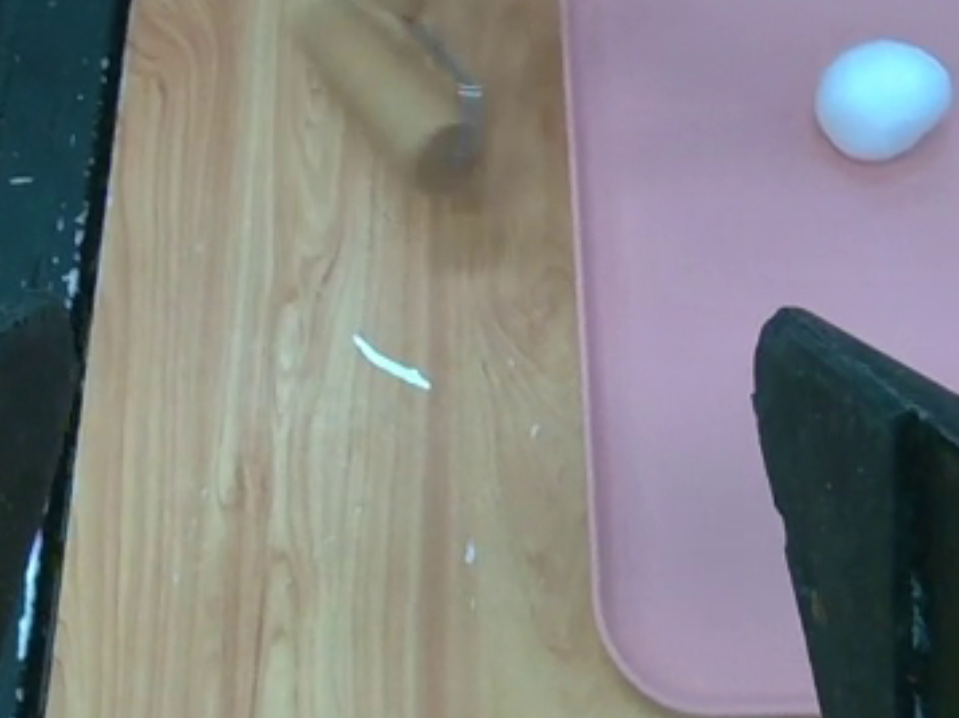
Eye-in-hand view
How far is the dough near (888,89) from where the picture was taken (m)? No need to be exact. Answer in JSON.
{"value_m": 0.40}
For a 0.09 m opening, is the dough near (888,89) narrow enough? Answer in JSON.
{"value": true}
For the log: distance between the dough near (888,89) and the roller near (397,81) (m)? No need to be exact. Answer in JSON.
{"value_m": 0.18}
camera to the roller near (397,81) distance pls
[m] No need to be exact. Answer in JSON.
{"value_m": 0.43}
